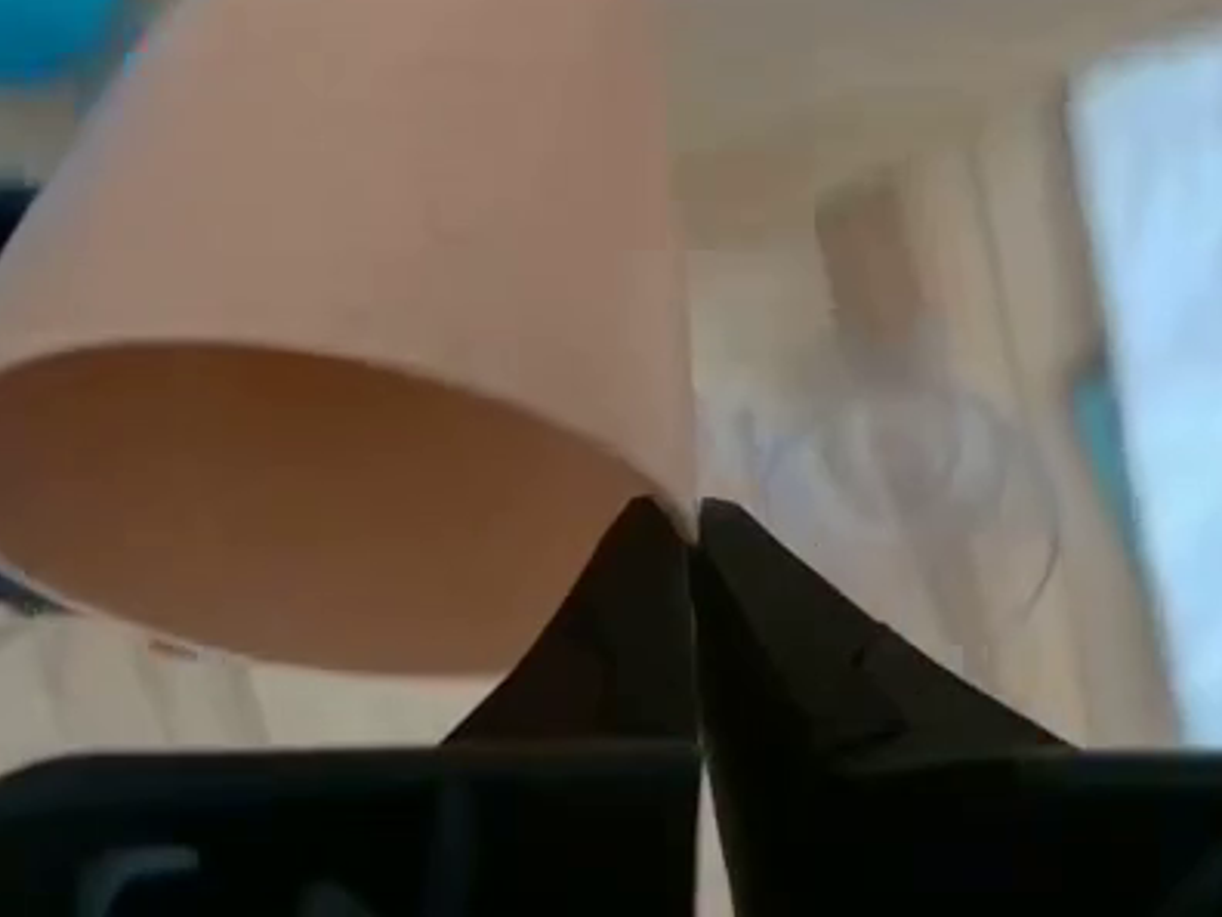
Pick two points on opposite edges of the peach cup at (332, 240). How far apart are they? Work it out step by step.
Real span ≈ 6.8 cm
Opposite edges: (13, 240), (674, 240)
Span in the image = 674 - 13 = 661 px
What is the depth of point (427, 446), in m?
0.15
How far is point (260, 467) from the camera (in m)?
0.14
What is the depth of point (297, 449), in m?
0.14
